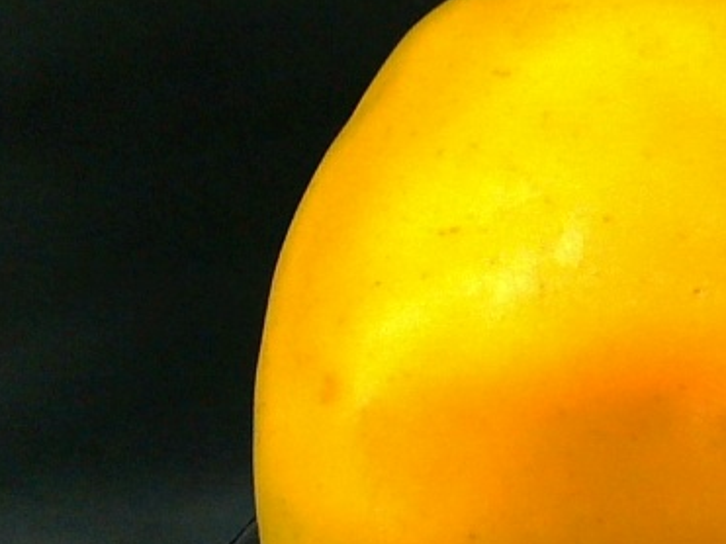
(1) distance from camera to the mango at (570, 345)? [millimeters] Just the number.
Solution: 57
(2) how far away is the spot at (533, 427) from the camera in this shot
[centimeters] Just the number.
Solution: 5.8
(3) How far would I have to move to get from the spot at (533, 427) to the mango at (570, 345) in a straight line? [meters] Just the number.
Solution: 0.007
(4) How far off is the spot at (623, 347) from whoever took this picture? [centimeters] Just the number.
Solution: 5.7
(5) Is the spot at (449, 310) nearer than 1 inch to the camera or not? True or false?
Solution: false
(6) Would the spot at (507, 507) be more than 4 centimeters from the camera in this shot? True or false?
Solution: true
